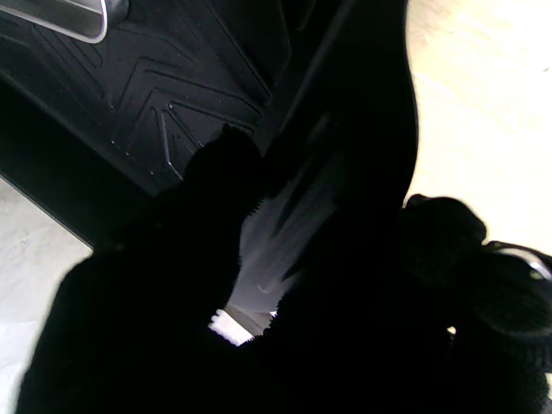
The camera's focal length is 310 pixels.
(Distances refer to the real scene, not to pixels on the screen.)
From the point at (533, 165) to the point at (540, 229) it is 6.8 cm.
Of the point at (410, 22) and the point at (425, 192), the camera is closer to the point at (410, 22).
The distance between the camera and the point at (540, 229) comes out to 26.0 cm.
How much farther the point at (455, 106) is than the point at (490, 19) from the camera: 4.6 cm.
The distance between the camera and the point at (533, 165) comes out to 22.6 cm.
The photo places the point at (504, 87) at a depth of 20.1 cm.
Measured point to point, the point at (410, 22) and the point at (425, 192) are 15.1 cm apart.
